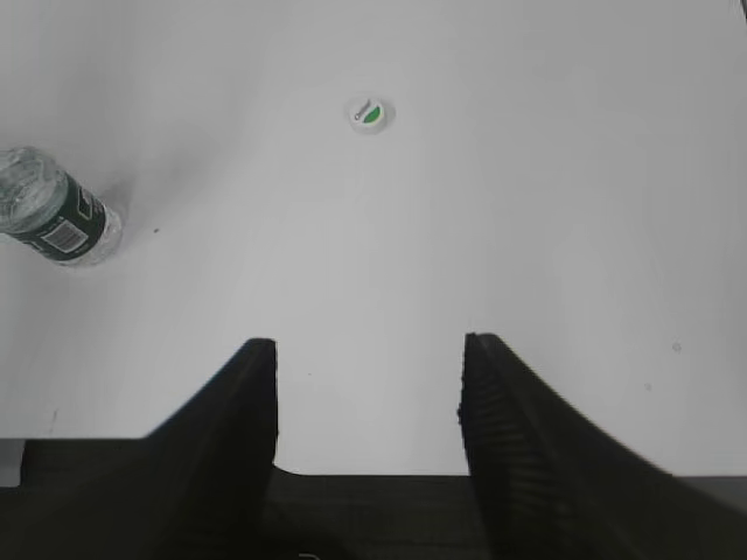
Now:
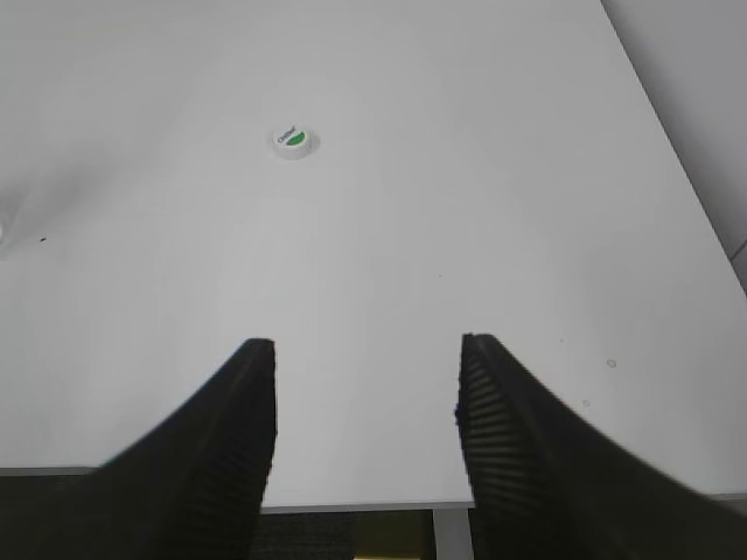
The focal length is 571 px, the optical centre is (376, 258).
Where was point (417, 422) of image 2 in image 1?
hidden
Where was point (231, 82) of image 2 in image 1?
[305, 45]
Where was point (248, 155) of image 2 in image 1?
[326, 132]
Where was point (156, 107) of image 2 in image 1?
[238, 82]
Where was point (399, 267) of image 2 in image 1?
[473, 251]
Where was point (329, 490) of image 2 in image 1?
[412, 461]
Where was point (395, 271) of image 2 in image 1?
[468, 255]
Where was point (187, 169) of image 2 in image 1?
[272, 151]
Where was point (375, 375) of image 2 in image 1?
[450, 359]
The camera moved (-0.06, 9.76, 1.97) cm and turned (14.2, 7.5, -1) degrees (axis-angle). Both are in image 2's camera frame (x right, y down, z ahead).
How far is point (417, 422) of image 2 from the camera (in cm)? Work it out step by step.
Same point in image 1: hidden, so can't triangulate
Estimated depth ≈ 34.6 cm
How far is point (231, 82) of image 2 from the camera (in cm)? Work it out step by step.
Same point in image 1: (305, 45)
Lens distortion: small
Without the rotation = (305, 45) rotated by (-14.2, -7.5, 1) degrees = (236, 191)
Parallax in y = 191 - 82 = 109 px
Pixels from centre = 191 - 258 = -67 px
Depth = (focal length * move down - pixels from centre * move ahead) / parallax = (571 * 9.76 - (-67) * 1.97) / 109 = (5572.96 - (-131.99)) / 109 = 5704.95 / 109 = 52.3 cm
